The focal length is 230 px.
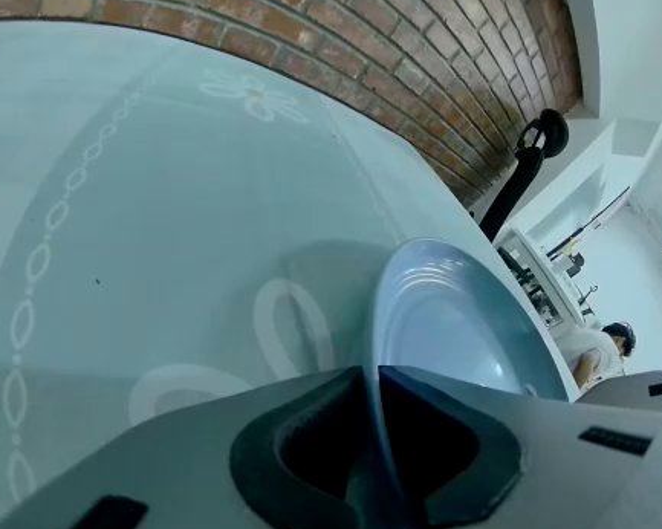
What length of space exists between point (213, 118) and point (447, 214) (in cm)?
36.1

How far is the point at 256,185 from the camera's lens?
16.4 centimetres

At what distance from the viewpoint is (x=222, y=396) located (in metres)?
0.083

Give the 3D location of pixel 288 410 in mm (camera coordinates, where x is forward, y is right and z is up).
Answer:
(70, -15, -48)

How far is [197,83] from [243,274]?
0.254 m

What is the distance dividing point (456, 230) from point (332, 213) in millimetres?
249

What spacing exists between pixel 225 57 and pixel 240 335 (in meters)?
0.451

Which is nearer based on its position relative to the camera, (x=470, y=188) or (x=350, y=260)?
(x=350, y=260)

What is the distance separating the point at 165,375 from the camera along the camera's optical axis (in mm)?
77

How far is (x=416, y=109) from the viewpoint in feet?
1.714

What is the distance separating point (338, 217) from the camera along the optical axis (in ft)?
0.631

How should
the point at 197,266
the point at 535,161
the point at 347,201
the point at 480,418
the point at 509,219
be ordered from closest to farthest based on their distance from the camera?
1. the point at 480,418
2. the point at 197,266
3. the point at 347,201
4. the point at 535,161
5. the point at 509,219

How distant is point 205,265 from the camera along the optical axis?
0.368 feet

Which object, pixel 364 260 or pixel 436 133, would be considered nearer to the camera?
pixel 364 260

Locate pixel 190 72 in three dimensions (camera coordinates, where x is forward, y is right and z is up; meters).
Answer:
(0.215, -0.183, 0.230)

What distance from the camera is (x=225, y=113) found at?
200mm

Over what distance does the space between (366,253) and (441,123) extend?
649 millimetres

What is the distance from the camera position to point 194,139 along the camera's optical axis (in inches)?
6.22

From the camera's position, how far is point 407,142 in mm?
575

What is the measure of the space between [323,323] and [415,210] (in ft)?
0.745

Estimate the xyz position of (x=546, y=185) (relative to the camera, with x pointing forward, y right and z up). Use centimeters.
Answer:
(72.2, 94.7, 34.9)

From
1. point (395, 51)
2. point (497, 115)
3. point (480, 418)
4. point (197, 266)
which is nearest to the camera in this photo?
point (480, 418)

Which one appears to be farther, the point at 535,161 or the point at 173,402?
the point at 535,161
